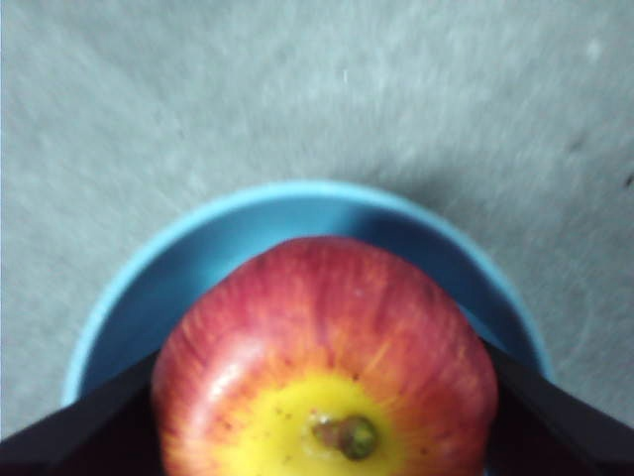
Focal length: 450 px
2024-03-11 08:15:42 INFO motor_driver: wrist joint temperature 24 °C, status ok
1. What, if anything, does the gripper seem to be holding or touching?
The gripper seems to be holding a red and yellow apple between its dark fingers.
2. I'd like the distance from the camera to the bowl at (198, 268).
5.2in
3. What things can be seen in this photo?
An apple, a blue bowl, a grey surface and dark gripper fingers
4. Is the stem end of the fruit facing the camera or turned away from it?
The stem end is facing the camera.
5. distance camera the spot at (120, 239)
6.9in
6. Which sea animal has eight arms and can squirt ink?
An octopus
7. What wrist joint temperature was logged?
24 °C
